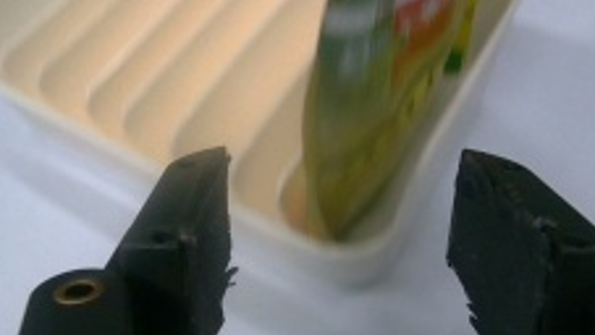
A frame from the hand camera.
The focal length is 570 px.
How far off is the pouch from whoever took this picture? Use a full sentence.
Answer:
Seen from the camera, the pouch lies at a depth of 15.3 centimeters.
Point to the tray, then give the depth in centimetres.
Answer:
column 45, row 105, 24.2 centimeters
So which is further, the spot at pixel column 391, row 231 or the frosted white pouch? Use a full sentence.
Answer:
I can't answer that: there isn't a frosted white pouch in the photo.
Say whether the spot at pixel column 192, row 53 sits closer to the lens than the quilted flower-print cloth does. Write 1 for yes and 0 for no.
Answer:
No quilted flower-print cloth in view, so I can't say.
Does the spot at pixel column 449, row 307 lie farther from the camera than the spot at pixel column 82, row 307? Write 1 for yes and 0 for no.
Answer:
1
